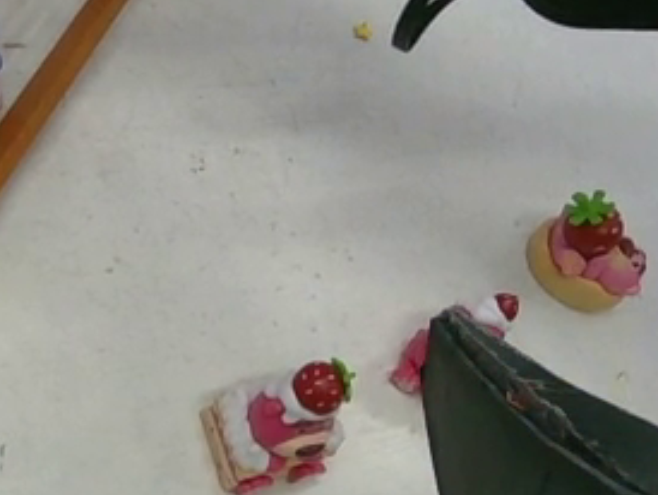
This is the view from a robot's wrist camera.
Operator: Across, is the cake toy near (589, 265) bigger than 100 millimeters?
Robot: no
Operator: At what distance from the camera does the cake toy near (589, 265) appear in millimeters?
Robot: 519 millimeters, roughly.
